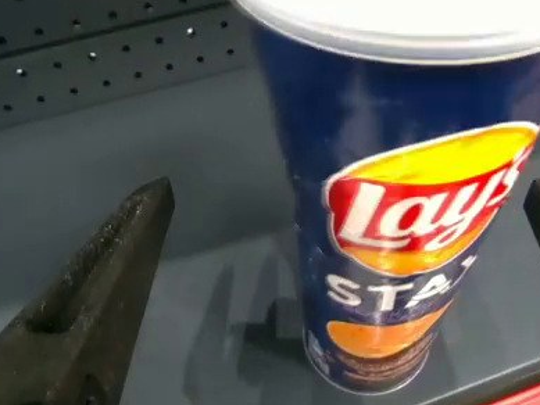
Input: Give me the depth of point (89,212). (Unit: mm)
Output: That's 299 mm.
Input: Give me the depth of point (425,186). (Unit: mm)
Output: That's 97 mm.
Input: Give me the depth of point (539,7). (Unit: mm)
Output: That's 69 mm.
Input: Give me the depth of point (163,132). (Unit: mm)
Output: That's 338 mm.
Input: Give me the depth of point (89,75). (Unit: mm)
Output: That's 359 mm.
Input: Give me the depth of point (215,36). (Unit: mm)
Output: That's 371 mm.
